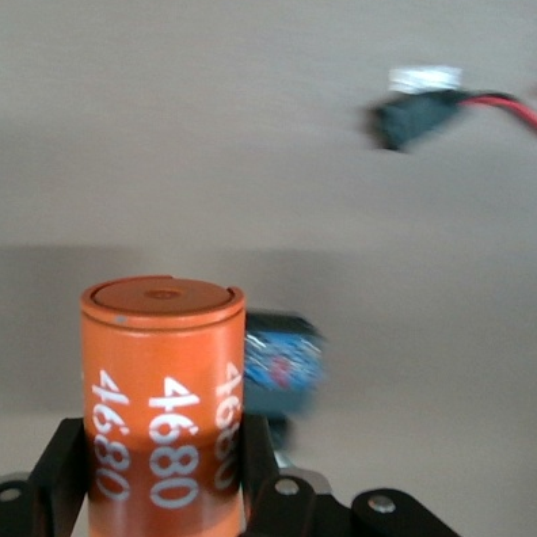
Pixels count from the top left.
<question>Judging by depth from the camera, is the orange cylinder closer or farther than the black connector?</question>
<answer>closer</answer>
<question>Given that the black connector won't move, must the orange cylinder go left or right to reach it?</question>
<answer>right</answer>
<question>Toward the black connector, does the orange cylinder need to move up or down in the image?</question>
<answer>up</answer>
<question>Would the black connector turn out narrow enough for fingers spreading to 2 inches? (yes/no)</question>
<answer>yes</answer>
